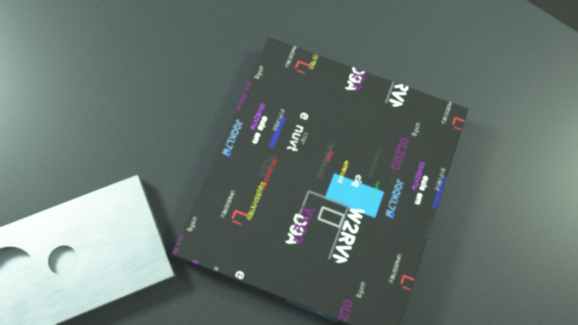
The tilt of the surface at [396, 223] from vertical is 90 degrees.
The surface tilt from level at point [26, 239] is 0 degrees.
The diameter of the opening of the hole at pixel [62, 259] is 0.03 metres.
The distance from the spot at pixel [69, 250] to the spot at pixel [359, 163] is 0.28 metres.
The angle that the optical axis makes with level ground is 73 degrees.
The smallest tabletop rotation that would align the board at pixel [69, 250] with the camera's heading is 63 degrees.
